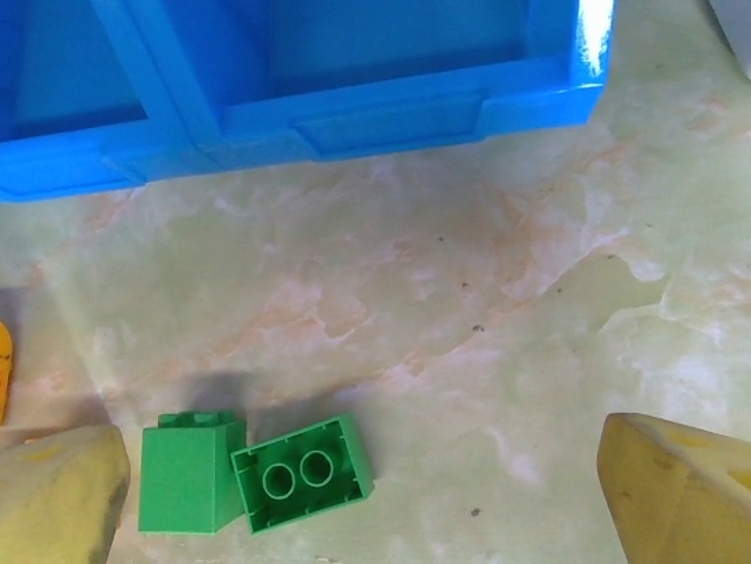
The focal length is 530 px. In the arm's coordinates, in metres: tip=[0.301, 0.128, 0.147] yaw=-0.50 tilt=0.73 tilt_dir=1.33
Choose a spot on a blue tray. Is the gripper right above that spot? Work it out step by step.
Blue tray: pixel (389, 130)
Where the gripper would land: (433, 408)
Offset right in the image ~ -0.007 m
Offset up in the image ~ 0.107 m
Image right, in the arm's axes = (cos(yaw), sin(yaw)) = (cos(-0.50), sin(-0.50)) = (0.878, -0.479)
Image up, in the arm's axes = (-sin(yaw), cos(yaw)) = (0.479, 0.878)
Move = offset right * image right + offset up * image up = -0.007 * (0.878, -0.479) + 0.107 * (0.479, 0.878) = (0.045, 0.097) m
Target = tip + move = (0.301, 0.128) + (0.045, 0.097) = (0.346, 0.225) m
Length of the move = sqrt(0.045**2 + 0.097**2) = 0.107 m
Lined up (within 0.02 m)? 0.107 >= 0.02, so no
